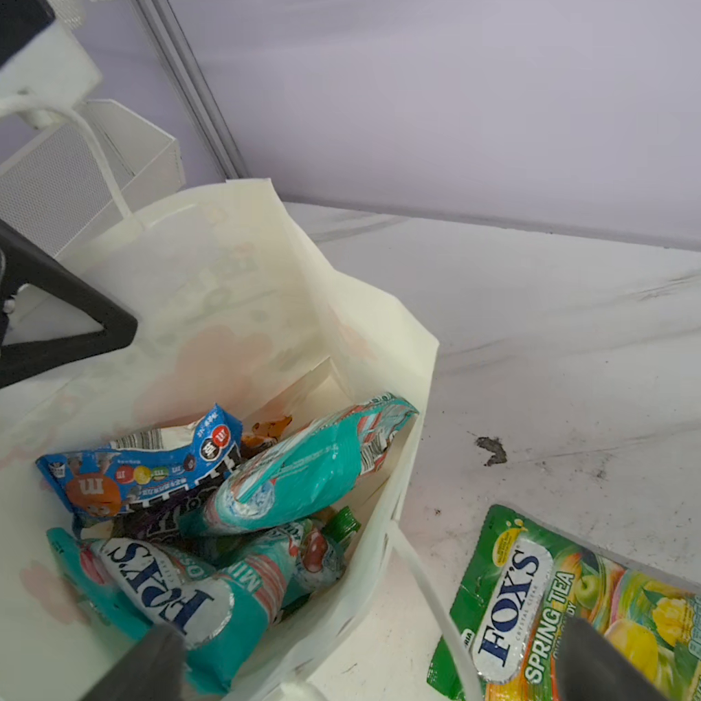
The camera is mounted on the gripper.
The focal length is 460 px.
Estimate the distance from the fingertips to the dark wrapper seen at [177, 511]. Use inches. Number only.
Answer:
7.8
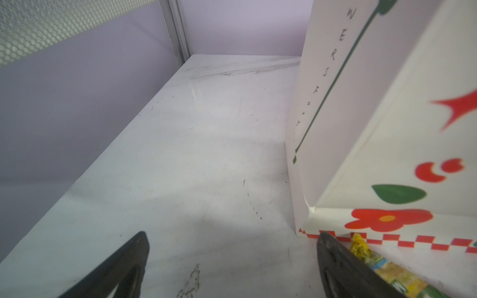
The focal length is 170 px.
Estimate the distance from the fingertips to the green-yellow packet seen at [387, 273]. Use inches. Number only.
Answer:
4.3
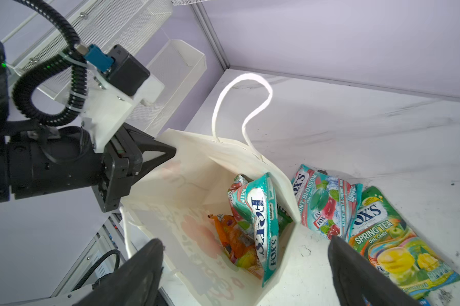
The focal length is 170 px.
Estimate the distance from the fingertips to the paper bag seen at [191, 179]. Use inches. Number only.
Answer:
10.0
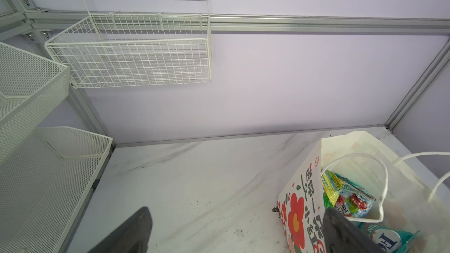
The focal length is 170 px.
Estimate the distance from the fingertips to the teal-red packet seen at [354, 201]. Use inches. Number only.
Answer:
13.6
